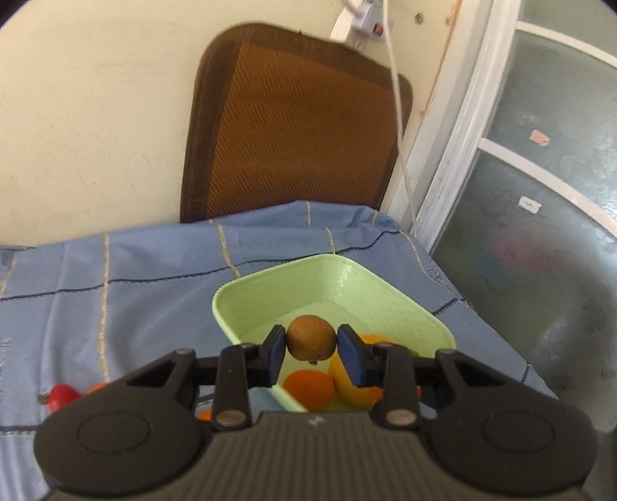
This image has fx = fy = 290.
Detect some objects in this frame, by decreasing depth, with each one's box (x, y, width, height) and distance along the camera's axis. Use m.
light green plastic basket: [212, 254, 243, 158], 0.324 m
orange fruit: [282, 369, 53, 43], 0.185 m

